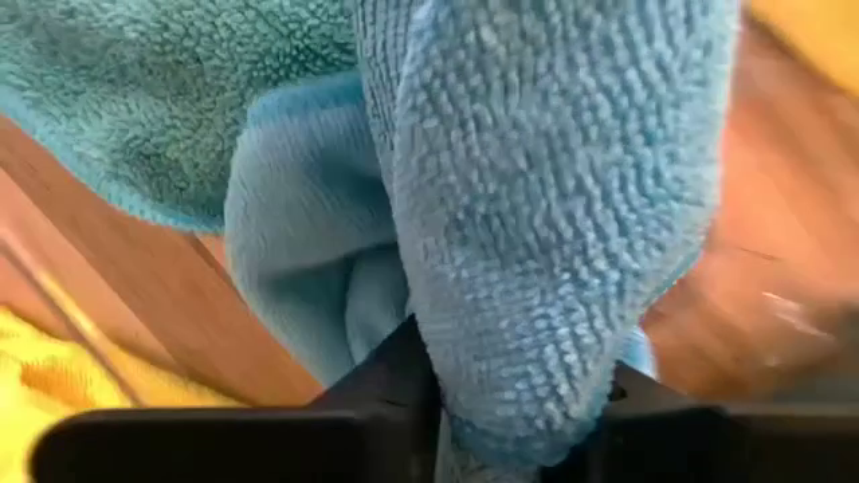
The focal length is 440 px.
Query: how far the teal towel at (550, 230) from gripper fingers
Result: 54 mm
